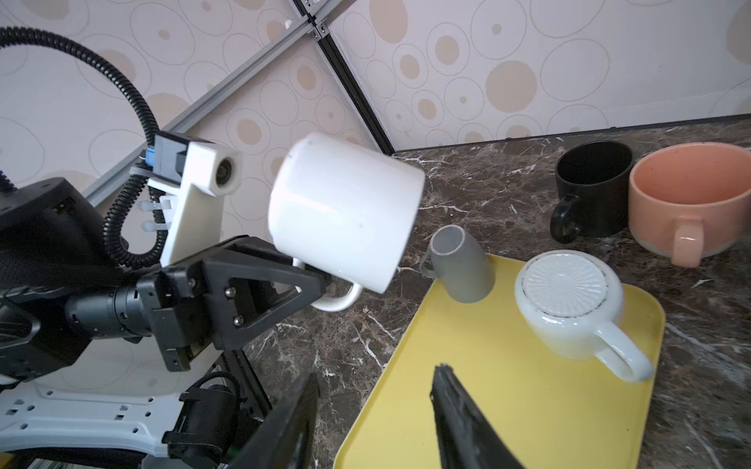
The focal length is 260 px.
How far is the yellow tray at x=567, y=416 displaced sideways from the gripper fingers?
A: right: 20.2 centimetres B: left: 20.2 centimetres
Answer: A: right: 20.2 centimetres
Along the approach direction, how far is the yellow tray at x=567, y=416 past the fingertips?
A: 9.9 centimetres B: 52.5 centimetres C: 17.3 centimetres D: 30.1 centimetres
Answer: A: 9.9 centimetres
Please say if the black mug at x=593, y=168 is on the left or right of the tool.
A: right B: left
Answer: A: right
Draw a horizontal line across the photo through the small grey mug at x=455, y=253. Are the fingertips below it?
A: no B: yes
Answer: B: yes
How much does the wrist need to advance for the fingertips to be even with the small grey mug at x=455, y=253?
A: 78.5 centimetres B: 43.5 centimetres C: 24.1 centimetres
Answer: C: 24.1 centimetres
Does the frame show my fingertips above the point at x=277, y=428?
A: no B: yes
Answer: B: yes
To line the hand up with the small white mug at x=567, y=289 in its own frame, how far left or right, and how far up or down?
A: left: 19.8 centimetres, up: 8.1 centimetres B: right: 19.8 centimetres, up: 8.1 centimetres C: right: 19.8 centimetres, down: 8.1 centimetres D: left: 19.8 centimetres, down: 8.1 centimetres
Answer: C: right: 19.8 centimetres, down: 8.1 centimetres
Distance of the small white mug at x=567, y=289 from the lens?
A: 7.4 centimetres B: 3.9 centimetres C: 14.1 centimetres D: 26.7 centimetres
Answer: D: 26.7 centimetres
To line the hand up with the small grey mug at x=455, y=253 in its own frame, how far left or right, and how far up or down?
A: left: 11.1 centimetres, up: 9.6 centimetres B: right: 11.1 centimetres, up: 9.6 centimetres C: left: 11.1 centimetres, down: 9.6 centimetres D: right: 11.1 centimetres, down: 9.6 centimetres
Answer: D: right: 11.1 centimetres, down: 9.6 centimetres
